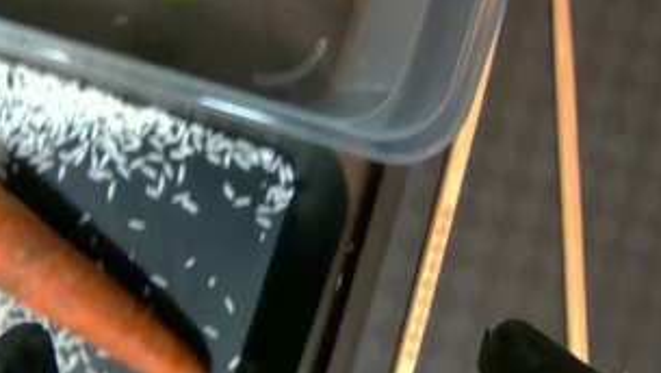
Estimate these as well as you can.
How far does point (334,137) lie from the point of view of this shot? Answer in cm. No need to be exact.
17 centimetres

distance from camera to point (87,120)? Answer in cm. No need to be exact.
25 centimetres

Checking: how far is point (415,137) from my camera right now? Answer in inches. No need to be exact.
7 inches

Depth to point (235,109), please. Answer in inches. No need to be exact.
7 inches

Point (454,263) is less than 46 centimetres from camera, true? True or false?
true

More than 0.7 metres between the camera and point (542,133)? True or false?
false

